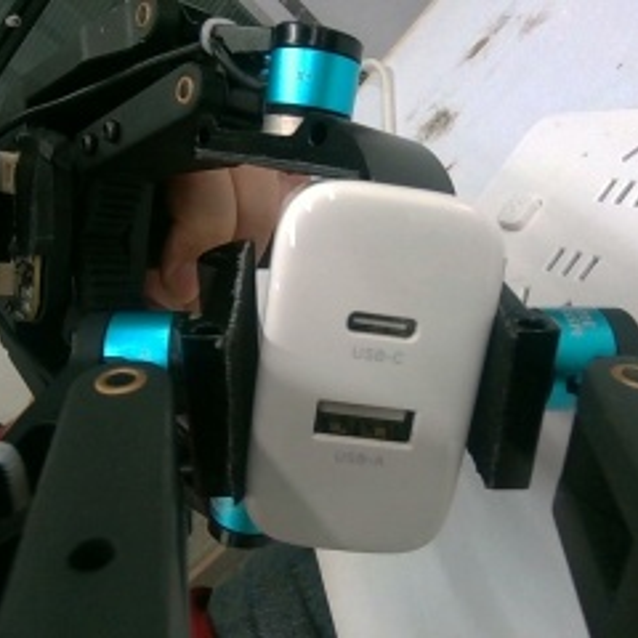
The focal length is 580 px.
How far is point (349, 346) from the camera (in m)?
0.085
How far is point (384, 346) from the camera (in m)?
0.085
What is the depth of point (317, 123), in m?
0.093
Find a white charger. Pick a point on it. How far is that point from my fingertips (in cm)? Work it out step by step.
Where the fingertips would meet: pixel (345, 352), depth ~ 11.2 cm
White charger: pixel (376, 362), depth ~ 8.6 cm
Ahead = object depth - fingertip depth = 8.6 - 11.2 = -2.6 cm
Right of the fingertips ~ 0.3 cm
Down from the fingertips ~ 0.0 cm
Straight-line distance = sqrt(ahead**2 + right**2 + down**2) = sqrt((-2.6)**2 + 0.3**2 + 0.0**2) = 2.6 cm
